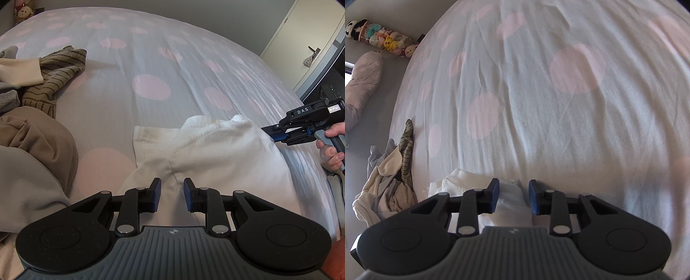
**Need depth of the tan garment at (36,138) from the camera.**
The camera is 9.5 cm from the tan garment at (36,138).

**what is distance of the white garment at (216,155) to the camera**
Roughly 18.5 cm from the viewpoint.

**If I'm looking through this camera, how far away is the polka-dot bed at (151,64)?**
30.4 cm or so.

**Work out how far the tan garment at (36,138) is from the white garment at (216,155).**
About 18.1 cm apart.

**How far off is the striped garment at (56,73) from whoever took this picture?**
I'd estimate 17.9 cm.

